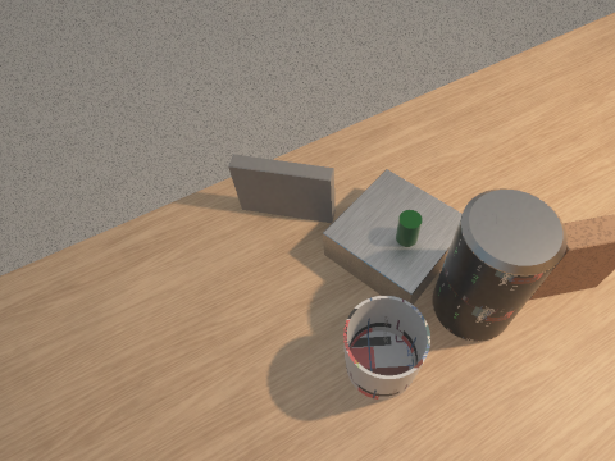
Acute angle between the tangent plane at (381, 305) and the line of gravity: 1 deg
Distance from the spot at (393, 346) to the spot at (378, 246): 8.1 cm
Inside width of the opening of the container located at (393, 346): 5.4 cm
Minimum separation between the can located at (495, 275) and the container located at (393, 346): 3.1 cm
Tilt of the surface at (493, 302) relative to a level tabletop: 90 deg
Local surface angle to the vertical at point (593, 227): 90 deg
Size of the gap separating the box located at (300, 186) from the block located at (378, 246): 1.6 cm
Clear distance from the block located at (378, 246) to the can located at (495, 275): 0.5 cm
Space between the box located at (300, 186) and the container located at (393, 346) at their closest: 11.1 cm
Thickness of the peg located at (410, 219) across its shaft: 1.8 cm
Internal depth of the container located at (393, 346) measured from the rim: 5.9 cm
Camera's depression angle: 56 deg
